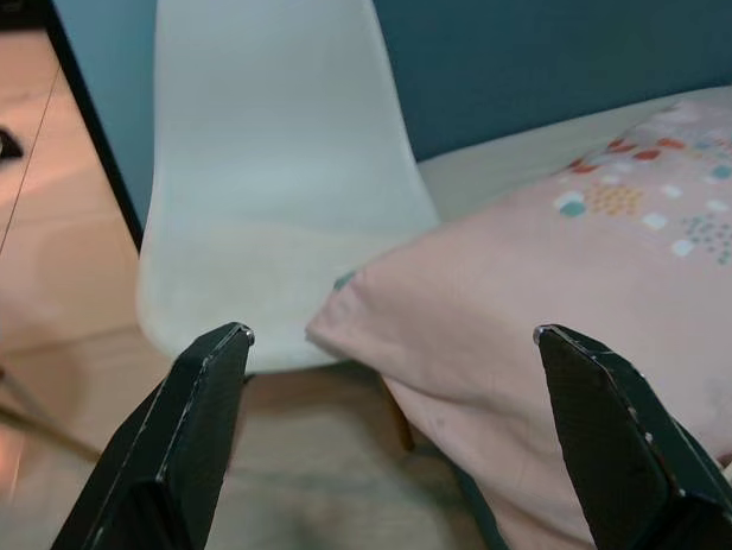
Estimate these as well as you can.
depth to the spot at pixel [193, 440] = 7.7 centimeters
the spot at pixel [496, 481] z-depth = 46.2 centimeters
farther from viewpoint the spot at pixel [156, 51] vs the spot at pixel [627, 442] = the spot at pixel [156, 51]
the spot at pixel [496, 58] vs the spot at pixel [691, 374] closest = the spot at pixel [691, 374]
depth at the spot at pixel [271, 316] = 64.9 centimeters
